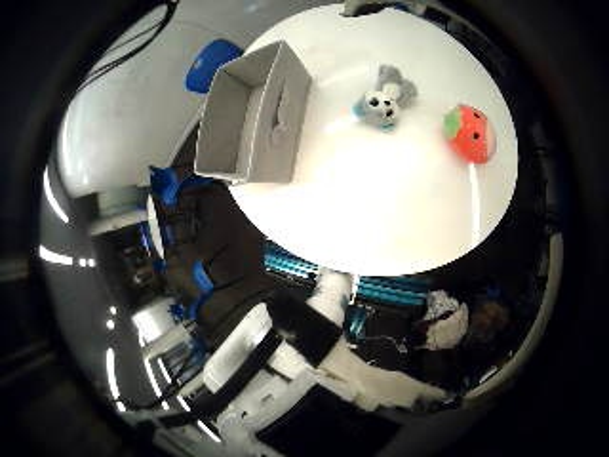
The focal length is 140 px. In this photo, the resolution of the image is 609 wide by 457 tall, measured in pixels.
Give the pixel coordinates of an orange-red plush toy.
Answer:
[469, 132]

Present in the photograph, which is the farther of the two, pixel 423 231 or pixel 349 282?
pixel 349 282

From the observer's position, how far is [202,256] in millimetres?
2482

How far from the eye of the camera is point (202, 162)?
1.112 ft

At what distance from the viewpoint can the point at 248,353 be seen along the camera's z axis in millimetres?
170

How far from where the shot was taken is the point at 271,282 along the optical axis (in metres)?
1.759

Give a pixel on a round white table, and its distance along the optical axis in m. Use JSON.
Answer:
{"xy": [362, 200], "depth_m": 0.319}

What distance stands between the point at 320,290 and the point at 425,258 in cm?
26.7

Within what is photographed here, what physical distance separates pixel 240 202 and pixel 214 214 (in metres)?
1.913

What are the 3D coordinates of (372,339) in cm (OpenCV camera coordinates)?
(68.4, 110.2, 105.5)

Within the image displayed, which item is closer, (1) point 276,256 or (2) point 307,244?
(2) point 307,244

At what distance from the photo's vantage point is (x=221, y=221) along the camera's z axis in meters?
1.978

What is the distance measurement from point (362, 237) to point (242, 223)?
1704 mm

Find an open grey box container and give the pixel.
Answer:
(257,115)

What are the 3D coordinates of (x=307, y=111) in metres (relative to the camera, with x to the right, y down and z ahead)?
(0.017, -0.307, 0.324)

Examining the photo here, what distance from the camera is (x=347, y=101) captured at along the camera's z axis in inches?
10.81

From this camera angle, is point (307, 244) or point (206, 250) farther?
point (206, 250)

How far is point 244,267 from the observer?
1932 millimetres

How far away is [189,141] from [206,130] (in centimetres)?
309.1

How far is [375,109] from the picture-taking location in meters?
0.213
